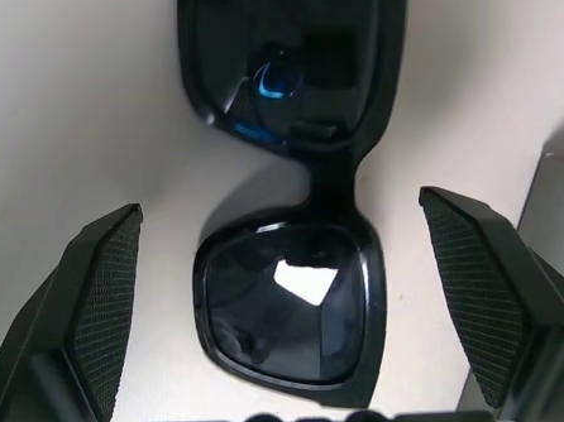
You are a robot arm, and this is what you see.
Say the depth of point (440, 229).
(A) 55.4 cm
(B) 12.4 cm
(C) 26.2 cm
B
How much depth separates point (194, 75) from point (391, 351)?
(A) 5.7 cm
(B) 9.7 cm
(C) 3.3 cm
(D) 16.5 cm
A
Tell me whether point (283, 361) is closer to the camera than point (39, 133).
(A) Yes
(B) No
B
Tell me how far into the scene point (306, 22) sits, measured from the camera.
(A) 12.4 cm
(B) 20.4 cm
A
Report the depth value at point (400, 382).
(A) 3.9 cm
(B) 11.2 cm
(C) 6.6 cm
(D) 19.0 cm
D
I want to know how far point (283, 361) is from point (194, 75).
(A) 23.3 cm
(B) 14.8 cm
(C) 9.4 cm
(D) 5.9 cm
C
